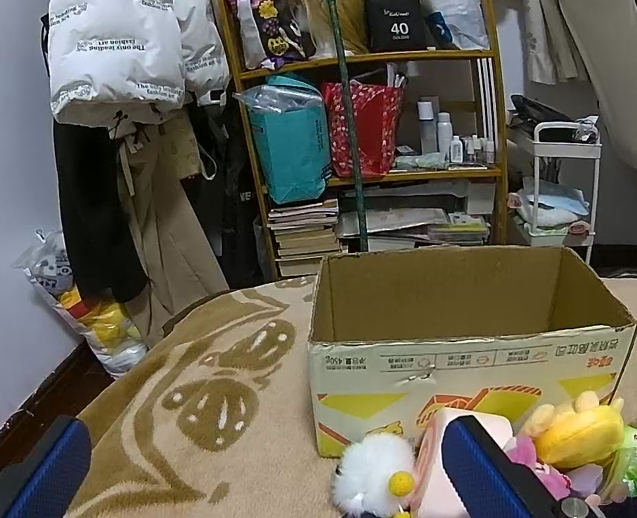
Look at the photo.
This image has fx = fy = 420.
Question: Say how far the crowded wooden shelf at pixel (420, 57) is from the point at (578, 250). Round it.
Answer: 0.64 metres.

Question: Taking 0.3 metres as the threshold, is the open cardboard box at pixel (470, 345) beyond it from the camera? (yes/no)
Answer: No.

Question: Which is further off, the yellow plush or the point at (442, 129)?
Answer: The point at (442, 129).

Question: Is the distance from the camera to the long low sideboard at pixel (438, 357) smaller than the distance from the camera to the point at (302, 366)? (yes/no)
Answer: This photo doesn't show any long low sideboard.

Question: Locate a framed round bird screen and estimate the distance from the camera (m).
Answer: I can't answer that: there isn't a framed round bird screen in the photo.

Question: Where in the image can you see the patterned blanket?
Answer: (205, 399)

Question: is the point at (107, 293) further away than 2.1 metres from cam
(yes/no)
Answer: No.

